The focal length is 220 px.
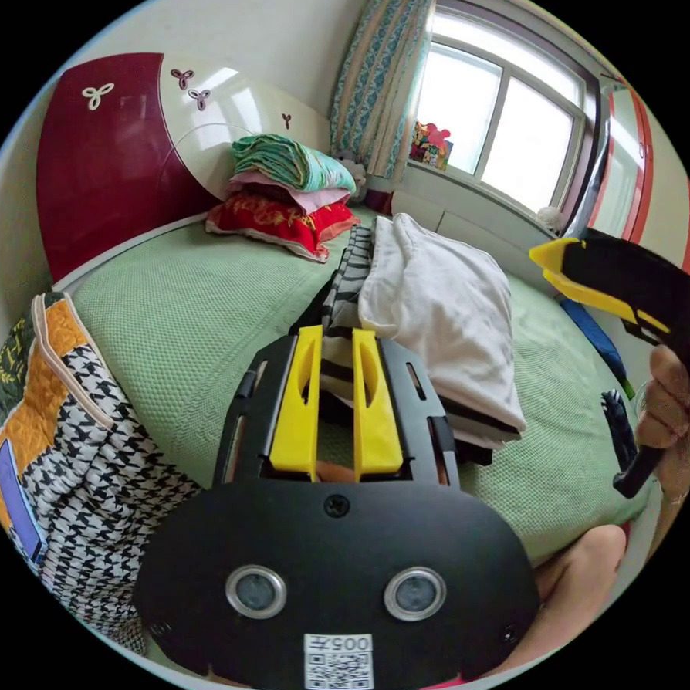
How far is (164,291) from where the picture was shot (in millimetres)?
286

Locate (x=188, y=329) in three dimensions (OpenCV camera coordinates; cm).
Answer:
(-21.3, -2.2, 25.0)

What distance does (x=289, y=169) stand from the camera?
460 mm

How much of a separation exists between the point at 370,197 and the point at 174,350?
147.2 centimetres

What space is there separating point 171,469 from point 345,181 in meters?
0.917

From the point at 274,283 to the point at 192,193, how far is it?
0.406 m

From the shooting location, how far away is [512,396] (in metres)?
0.196

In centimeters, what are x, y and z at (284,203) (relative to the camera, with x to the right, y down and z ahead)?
(-16.7, -39.3, 51.4)

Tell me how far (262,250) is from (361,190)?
98.5 centimetres

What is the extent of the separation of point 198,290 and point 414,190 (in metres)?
1.428

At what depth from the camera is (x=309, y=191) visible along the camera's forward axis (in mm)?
504

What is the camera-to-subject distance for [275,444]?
66 millimetres

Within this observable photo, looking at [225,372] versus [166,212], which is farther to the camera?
[166,212]

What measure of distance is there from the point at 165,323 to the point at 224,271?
0.559 feet

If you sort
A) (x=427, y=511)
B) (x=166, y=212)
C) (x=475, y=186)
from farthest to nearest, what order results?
1. (x=475, y=186)
2. (x=166, y=212)
3. (x=427, y=511)

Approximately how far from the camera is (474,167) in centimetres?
108.7

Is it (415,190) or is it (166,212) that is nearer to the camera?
(166,212)

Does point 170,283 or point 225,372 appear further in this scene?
point 170,283

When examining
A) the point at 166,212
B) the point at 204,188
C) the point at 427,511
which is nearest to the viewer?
the point at 427,511

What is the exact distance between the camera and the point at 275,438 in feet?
0.223

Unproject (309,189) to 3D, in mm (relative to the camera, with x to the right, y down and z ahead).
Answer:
(-96, -419, 494)

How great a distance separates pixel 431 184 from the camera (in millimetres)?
1109

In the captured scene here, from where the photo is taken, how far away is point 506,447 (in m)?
0.245
